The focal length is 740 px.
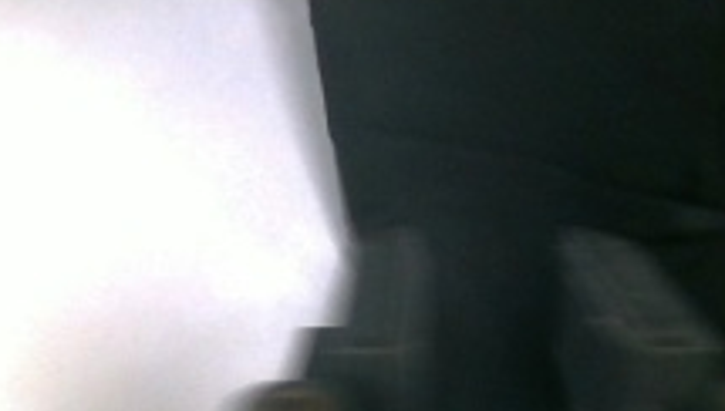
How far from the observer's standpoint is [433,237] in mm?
127

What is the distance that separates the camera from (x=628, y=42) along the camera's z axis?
153 mm

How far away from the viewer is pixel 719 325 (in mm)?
120

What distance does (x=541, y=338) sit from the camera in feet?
0.390

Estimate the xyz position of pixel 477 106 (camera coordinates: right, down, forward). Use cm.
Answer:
(2.3, -1.9, 14.3)

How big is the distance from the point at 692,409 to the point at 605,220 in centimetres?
6.9

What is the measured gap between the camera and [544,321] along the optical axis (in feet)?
0.395

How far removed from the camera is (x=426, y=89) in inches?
5.63

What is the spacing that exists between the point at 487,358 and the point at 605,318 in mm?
41

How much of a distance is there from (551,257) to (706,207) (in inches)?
1.38

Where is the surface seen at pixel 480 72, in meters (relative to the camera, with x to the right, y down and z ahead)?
(0.024, -0.026, 0.145)

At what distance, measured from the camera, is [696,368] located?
7.1 centimetres

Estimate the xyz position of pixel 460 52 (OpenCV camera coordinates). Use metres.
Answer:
(0.020, -0.030, 0.146)

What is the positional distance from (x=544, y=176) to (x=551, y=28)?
3.3cm

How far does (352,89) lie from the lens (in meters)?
0.143

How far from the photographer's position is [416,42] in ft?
0.477
